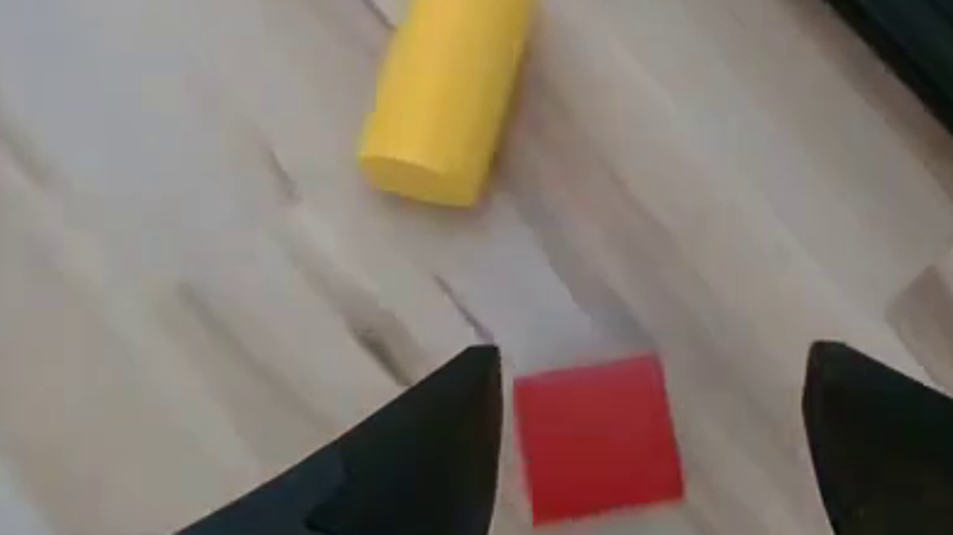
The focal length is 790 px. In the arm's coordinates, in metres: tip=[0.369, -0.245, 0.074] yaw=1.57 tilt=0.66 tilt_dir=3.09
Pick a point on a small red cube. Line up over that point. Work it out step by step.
Small red cube: pixel (597, 440)
Going straight down, the gripper lands at: (629, 410)
Gap right in the picture ~ -0.006 m
Gap up in the picture ~ -0.006 m
Picture right, in the arm's axes = (cos(yaw), sin(yaw)) = (cos(1.57), sin(1.57)) = (0.001, 1.000)
Picture up, in the arm's axes = (-sin(yaw), cos(yaw)) = (-1.000, 0.001)
Move = gap right * picture right + gap up * picture up = -0.006 * (0.001, 1.000) + (-0.006) * (-1.000, 0.001) = (0.006, -0.006) m
Goal = tip + move = (0.369, -0.245) + (0.006, -0.006) = (0.375, -0.251) m
Length of the move = sqrt(0.006**2 + (-0.006)**2) = 0.008 m
Already lined up (within 0.02 m)? 0.008 < 0.02, so yes
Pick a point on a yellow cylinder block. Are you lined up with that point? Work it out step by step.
Yellow cylinder block: pixel (450, 59)
Going straight down, the gripper lands at: (629, 410)
Gap right in the picture ~ -0.037 m
Gap up in the picture ~ 0.071 m
Picture right, in the arm's axes = (cos(yaw), sin(yaw)) = (cos(1.57), sin(1.57)) = (0.001, 1.000)
Picture up, in the arm's axes = (-sin(yaw), cos(yaw)) = (-1.000, 0.001)
Move = gap right * picture right + gap up * picture up = -0.037 * (0.001, 1.000) + 0.071 * (-1.000, 0.001) = (-0.071, -0.037) m
Goal = tip + move = (0.369, -0.245) + (-0.071, -0.037) = (0.298, -0.282) m
Length of the move = sqrt((-0.071)**2 + (-0.037)**2) = 0.080 m
Lined up (within 0.02 m)? 0.080 >= 0.02, so no
